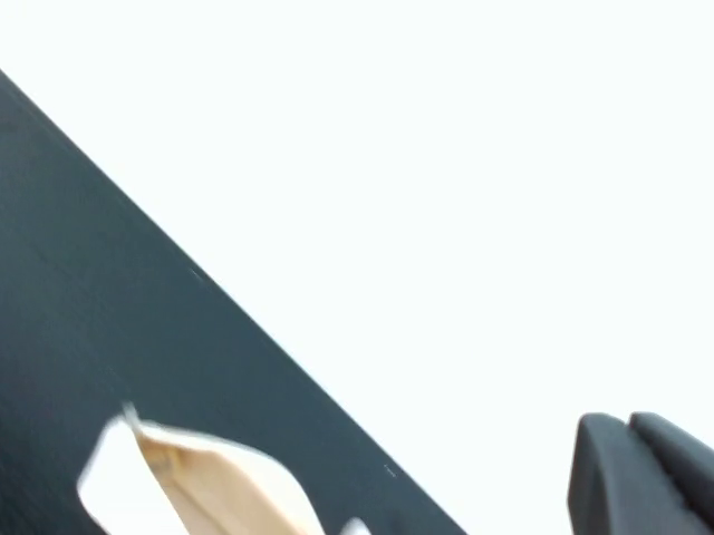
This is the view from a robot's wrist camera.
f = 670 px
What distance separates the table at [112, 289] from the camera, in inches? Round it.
It's 20 in away.
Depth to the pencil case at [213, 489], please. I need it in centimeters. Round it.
That's 44 cm.
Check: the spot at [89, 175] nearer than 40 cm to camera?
no
